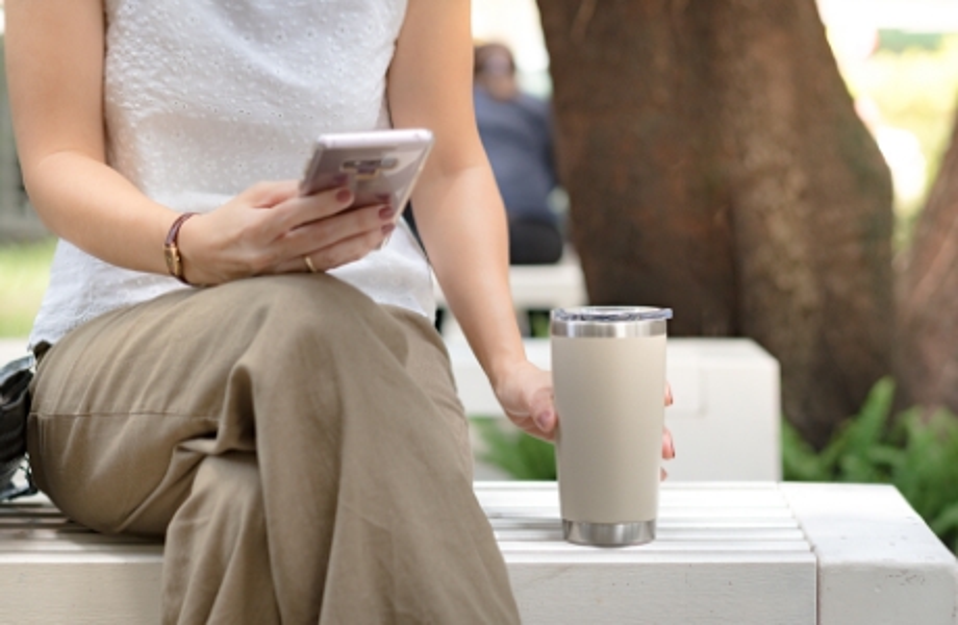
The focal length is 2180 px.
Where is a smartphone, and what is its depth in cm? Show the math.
Position in the image: (369, 165)
Endpoints: (305, 173), (427, 155)
Apparent size = √((427 − 305)² + (173 − 155)²) = 123 px
Real size ≈ 8.7 cm
Distance = focal length × real size / apparent size = 2180 × 8.7 / 123 = 154.2 cm
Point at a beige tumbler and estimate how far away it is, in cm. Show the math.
Position in the image: (609, 421)
Endpoints: (609, 307), (609, 544)
Apparent size = 544 − 307 = 237 px
Real size ≈ 18.9 cm
Distance = focal length × real size / apparent size = 2180 × 18.9 / 237 = 173.8 cm
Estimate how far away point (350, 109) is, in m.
1.890
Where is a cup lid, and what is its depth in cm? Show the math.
Position in the image: (613, 313)
Endpoints: (552, 313), (671, 313)
Apparent size = 671 − 552 = 119 px
Real size ≈ 9.3 cm
Distance = focal length × real size / apparent size = 2180 × 9.3 / 119 = 170.4 cm
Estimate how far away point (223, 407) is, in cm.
158.0
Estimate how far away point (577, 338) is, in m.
1.719
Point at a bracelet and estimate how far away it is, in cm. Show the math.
Position in the image: (175, 248)
Endpoints: (175, 278), (180, 215)
Apparent size = √((180 − 175)² + (278 − 215)²) = 63 px
Real size ≈ 4.9 cm
Distance = focal length × real size / apparent size = 2180 × 4.9 / 63 = 169.6 cm
